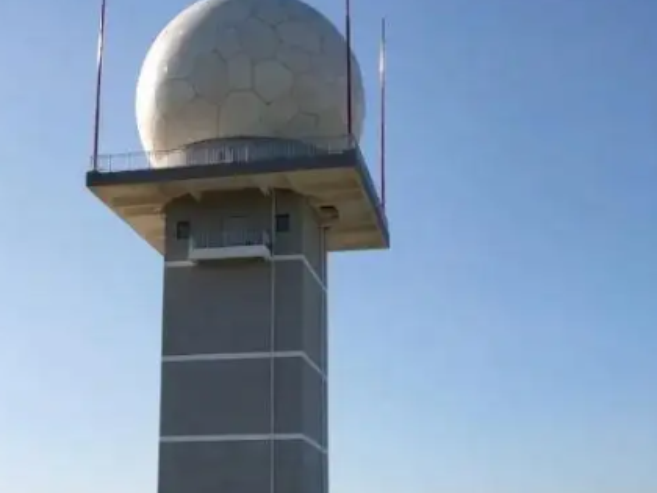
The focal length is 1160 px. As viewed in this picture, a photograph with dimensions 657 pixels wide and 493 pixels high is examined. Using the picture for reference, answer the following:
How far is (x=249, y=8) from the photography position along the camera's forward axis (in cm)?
5170

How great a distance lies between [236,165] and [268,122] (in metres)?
2.97

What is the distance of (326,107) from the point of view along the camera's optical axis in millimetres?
51642

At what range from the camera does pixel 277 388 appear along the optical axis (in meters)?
49.5

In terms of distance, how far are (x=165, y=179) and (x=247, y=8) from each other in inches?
336

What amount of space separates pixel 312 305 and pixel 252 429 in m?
6.54

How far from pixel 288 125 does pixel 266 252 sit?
5.69 m

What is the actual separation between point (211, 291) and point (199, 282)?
725 mm

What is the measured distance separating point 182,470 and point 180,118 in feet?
50.6

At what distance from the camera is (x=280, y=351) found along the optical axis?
163ft

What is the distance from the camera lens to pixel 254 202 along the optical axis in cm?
5174

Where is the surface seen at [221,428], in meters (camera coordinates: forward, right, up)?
(49.42, -4.61, -7.78)

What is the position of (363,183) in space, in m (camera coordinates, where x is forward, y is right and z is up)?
(50.86, 1.52, 2.71)

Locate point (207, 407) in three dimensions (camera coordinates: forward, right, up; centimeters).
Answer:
(4993, -526, -698)

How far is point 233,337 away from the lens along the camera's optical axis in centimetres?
5046

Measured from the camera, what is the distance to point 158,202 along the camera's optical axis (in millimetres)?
52596

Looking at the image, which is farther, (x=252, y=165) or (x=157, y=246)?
(x=157, y=246)

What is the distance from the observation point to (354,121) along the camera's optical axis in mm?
53489

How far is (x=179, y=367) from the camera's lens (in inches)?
1996
